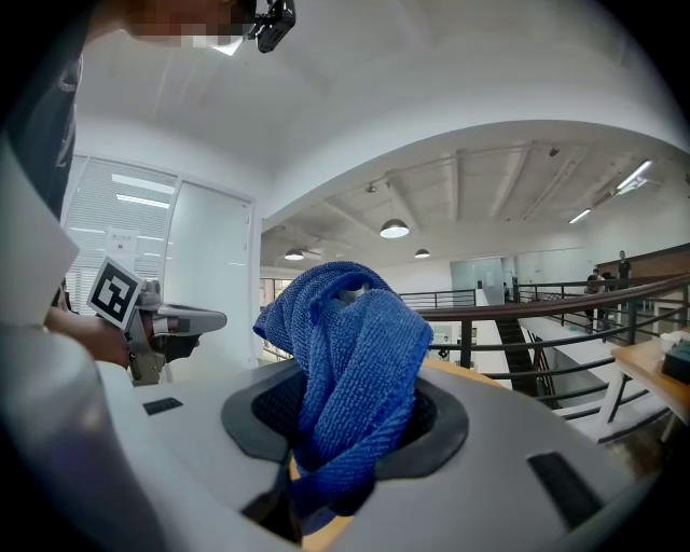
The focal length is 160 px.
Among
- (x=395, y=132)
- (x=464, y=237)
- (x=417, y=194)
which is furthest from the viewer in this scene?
(x=464, y=237)

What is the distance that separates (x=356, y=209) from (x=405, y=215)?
1.601 m

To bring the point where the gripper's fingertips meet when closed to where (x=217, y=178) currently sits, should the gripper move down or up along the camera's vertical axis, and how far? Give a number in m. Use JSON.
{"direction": "up", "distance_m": 1.208}

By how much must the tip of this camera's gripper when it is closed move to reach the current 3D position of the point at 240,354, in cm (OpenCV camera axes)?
(-120.9, 84.1, 148.9)

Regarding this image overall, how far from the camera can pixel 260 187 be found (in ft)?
6.195

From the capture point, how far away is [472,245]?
5.087 meters

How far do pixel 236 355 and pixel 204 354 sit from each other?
1.198 ft

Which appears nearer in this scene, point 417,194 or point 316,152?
point 316,152

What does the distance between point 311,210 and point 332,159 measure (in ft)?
10.379

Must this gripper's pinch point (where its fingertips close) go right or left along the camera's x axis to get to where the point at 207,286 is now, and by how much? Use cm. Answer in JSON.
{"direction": "left", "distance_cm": 142.9}

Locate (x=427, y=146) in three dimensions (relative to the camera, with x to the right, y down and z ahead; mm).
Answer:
(593, -955, 928)

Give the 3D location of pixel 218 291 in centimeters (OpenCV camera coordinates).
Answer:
(-136.6, 15.7, 148.3)

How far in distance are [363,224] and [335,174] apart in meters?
3.957

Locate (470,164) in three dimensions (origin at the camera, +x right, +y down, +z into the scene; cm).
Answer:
(265.8, -240.7, 256.6)

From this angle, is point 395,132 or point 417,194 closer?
point 395,132

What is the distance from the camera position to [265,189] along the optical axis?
1951mm

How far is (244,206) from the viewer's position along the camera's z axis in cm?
174.0

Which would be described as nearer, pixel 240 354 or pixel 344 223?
pixel 240 354

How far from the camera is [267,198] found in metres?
1.975

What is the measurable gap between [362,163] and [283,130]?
2.017 metres

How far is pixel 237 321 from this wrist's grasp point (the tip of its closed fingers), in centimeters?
199.5

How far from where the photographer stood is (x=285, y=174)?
5.983 ft

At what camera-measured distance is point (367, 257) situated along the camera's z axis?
23.872ft

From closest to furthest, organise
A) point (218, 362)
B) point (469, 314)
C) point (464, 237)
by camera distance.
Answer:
point (469, 314) → point (218, 362) → point (464, 237)

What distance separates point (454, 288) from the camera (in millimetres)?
5594

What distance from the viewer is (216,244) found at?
1.486 meters

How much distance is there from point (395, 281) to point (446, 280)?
6.774ft
